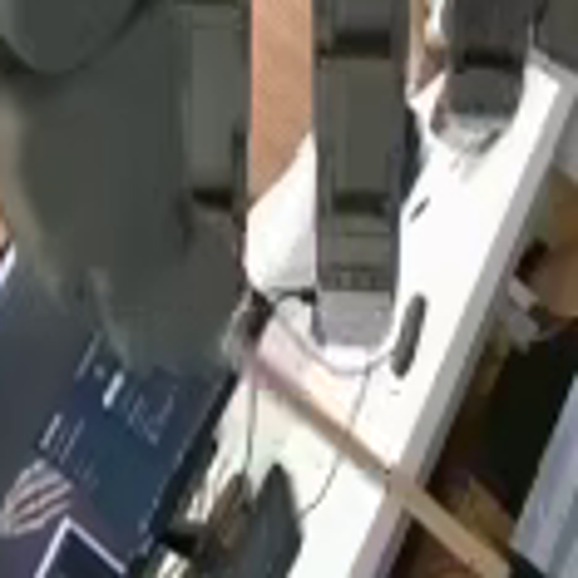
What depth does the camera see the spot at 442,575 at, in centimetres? It's roughly 190.3 cm from the lens.
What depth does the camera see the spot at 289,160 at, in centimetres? It's roughly 254.4 cm from the lens.
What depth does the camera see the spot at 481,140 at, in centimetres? It's roughly 68.0 cm from the lens.
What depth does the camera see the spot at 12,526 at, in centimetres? It's roughly 87.6 cm from the lens.
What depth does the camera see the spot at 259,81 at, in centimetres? It's roughly 253.7 cm from the lens.
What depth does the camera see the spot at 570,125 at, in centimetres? It's roughly 61.2 cm from the lens.
